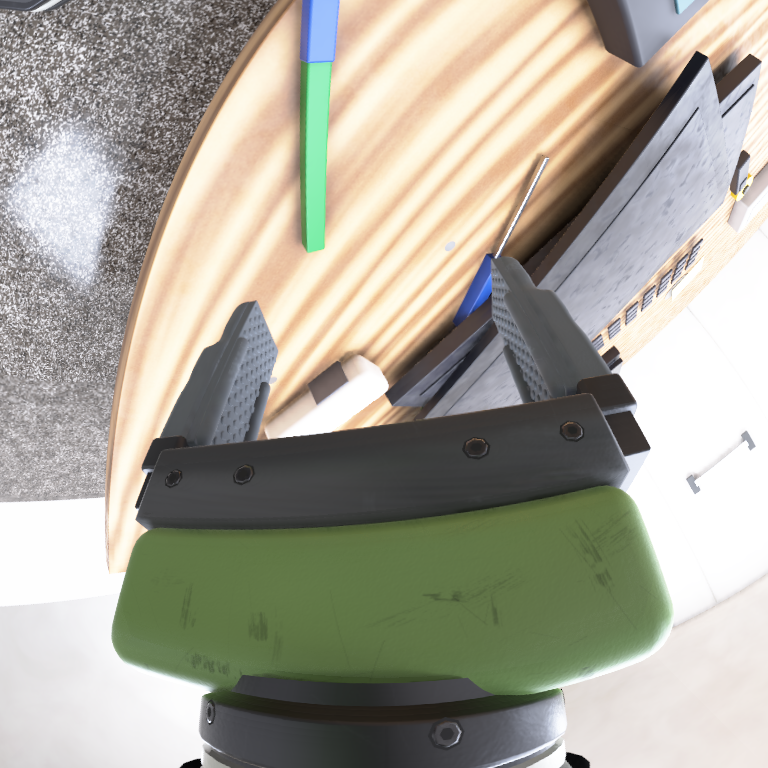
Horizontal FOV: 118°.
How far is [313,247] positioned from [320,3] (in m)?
0.213

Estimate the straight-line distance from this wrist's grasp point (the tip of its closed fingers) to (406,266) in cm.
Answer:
30.4

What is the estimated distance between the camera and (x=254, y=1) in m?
0.496

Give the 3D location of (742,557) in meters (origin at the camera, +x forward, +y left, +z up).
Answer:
(1.383, -2.249, -1.088)

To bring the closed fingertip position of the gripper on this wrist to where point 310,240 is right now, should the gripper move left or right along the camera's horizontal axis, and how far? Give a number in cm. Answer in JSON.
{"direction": "left", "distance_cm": 6.3}

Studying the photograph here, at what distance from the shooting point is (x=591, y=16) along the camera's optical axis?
0.202m

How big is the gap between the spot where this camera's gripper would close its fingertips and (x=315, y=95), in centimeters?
18.3

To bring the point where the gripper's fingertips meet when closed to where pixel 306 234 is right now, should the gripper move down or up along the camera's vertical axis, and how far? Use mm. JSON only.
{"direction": "up", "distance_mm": 101}

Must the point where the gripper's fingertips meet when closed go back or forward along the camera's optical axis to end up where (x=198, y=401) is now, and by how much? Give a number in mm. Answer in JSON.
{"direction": "back", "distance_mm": 49}

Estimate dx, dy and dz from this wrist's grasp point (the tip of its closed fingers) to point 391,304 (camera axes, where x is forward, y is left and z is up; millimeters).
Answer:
(331, -13, 72)

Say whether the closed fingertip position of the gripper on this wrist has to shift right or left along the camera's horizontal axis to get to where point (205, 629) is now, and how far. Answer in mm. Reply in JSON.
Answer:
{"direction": "left", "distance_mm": 24}

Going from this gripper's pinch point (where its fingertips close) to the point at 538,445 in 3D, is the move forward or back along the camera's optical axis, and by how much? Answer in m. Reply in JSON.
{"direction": "back", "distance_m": 0.091}

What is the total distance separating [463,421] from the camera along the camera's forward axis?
67 mm

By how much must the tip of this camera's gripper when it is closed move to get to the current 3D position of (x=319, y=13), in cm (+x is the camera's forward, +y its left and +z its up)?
(-0.1, 3.7, 20.0)

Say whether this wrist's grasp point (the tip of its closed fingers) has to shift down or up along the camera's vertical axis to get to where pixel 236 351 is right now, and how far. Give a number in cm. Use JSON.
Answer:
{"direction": "down", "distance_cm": 2.1}

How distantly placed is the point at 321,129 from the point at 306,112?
1.9 cm

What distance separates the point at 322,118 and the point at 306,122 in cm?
1.2

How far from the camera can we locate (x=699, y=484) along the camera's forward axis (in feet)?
5.355

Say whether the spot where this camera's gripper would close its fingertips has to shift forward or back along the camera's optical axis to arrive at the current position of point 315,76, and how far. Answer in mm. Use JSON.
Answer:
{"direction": "forward", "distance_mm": 41}

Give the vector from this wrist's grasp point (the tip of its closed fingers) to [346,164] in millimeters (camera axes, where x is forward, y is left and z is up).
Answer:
(133, 29, 157)
